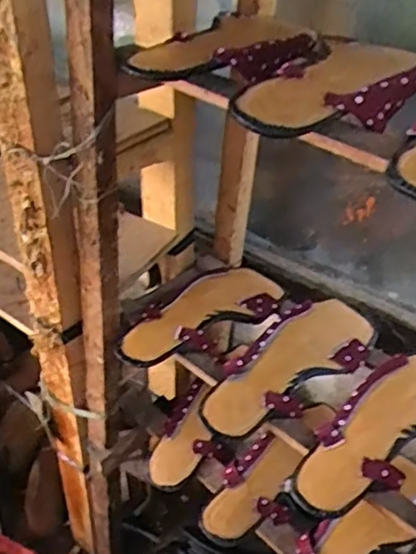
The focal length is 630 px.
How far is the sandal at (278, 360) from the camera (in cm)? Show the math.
Endpoints: (201, 417), (365, 318)
Physical size ≈ 19.8 cm
Size in the image = √((365 - 201)² + (417 - 318)²) = 192 px
Depth = focal length · physical size / size in the image = 630 · 19.8 / 192 = 65.0 cm
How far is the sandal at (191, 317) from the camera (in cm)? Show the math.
Endpoints: (117, 352), (280, 286)
Physical size ≈ 20.3 cm
Size in the image = √((280 - 117)² + (352 - 286)²) = 176 px
Depth = focal length · physical size / size in the image = 630 · 20.3 / 176 = 72.7 cm
